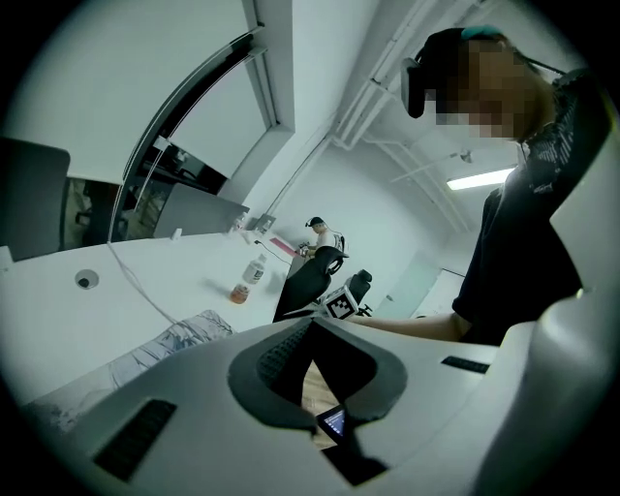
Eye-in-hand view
distant one of the point at (267, 158), the point at (237, 284) = point at (267, 158)
additional distance the point at (360, 139) beyond the point at (243, 227) (feet) = 2.6
true distance the point at (267, 158) to the point at (300, 200) (feet) = 4.7
Euclidean the point at (243, 227)–the point at (340, 157) (feet) = 6.9
the point at (360, 139) → the point at (237, 284) length (feet) = 10.4
